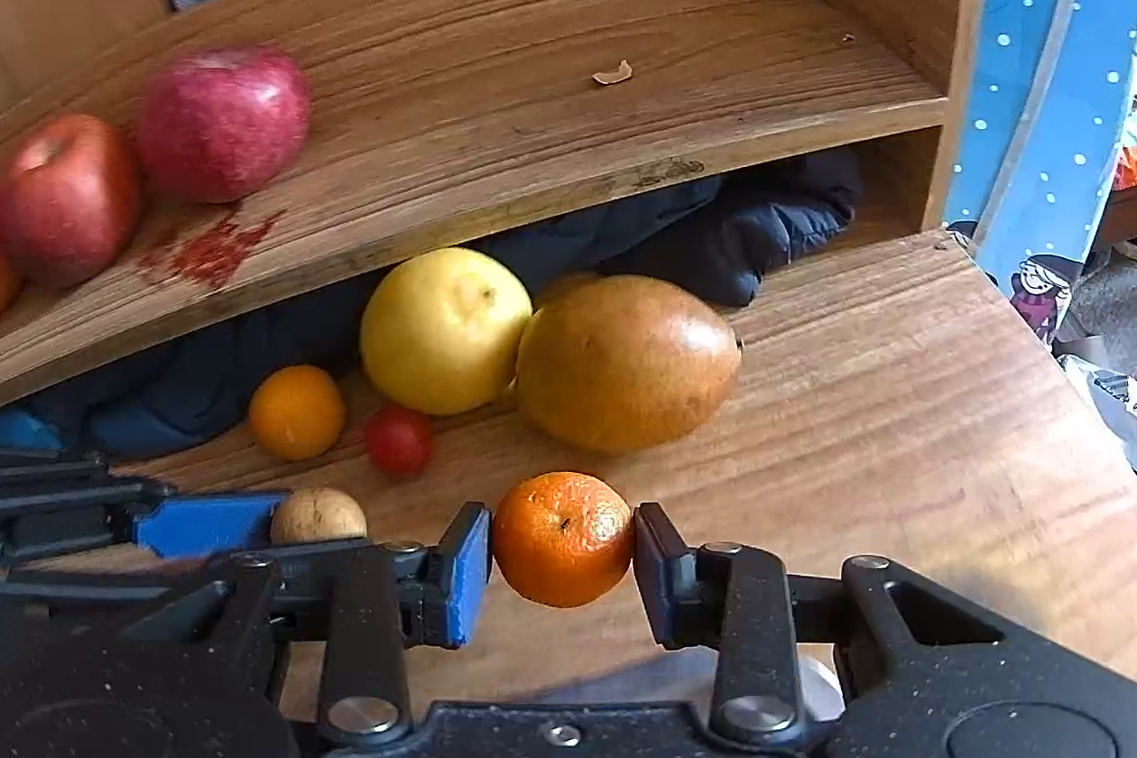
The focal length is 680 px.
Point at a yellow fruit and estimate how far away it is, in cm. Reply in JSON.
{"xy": [446, 319], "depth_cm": 20.5}
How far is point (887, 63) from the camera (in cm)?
22.9
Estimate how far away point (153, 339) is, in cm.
21.2
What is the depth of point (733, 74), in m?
0.24
